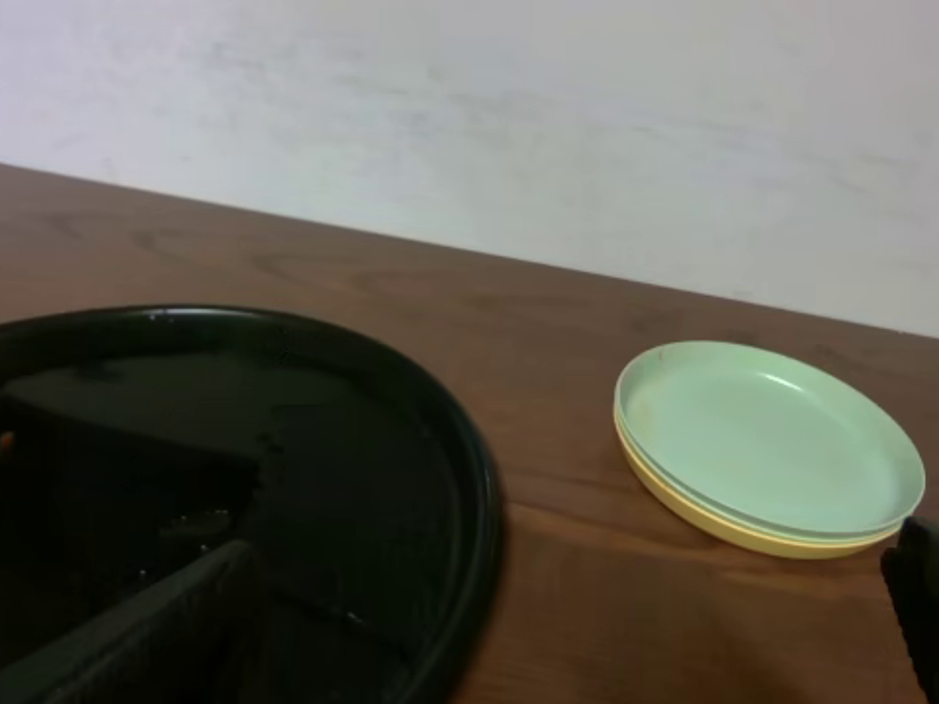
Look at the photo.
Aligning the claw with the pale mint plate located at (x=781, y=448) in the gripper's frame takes 140 mm to the right and 155 mm down.
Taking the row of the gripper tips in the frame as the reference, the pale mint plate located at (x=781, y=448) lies above it.
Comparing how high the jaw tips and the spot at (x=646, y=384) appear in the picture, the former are lower.
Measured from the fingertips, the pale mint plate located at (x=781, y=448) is 343 mm away.
